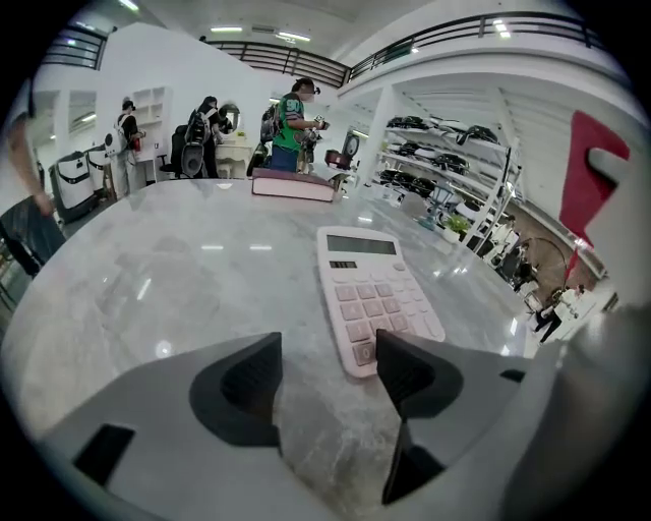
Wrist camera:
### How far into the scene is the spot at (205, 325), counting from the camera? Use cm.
Roughly 10 cm.

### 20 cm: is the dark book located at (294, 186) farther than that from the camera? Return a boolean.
true

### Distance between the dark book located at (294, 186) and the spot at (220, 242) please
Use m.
approx 0.26 m

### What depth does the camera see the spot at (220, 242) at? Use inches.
The camera is 7 in from the spot at (220, 242).

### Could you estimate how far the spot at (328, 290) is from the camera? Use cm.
13 cm, roughly.

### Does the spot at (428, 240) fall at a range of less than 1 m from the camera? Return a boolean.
true

